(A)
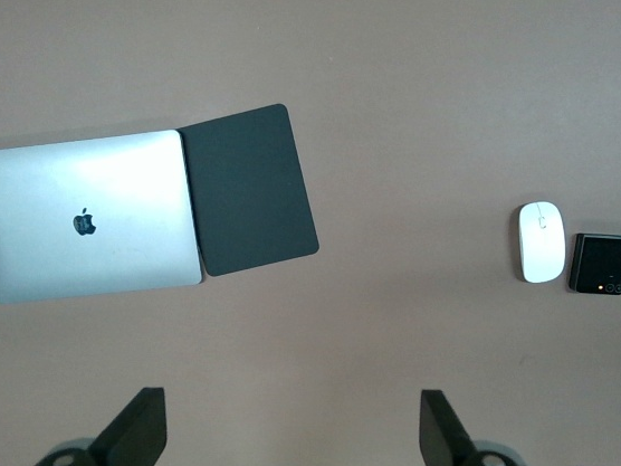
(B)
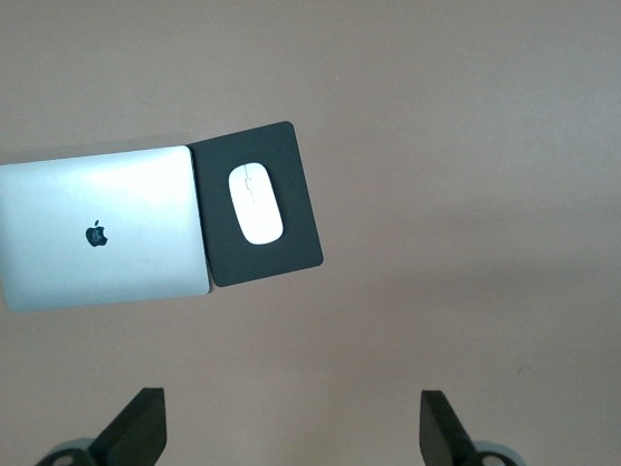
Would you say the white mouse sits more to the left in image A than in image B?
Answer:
no
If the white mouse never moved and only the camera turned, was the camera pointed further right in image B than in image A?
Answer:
yes
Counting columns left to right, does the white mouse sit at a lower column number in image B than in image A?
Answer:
yes
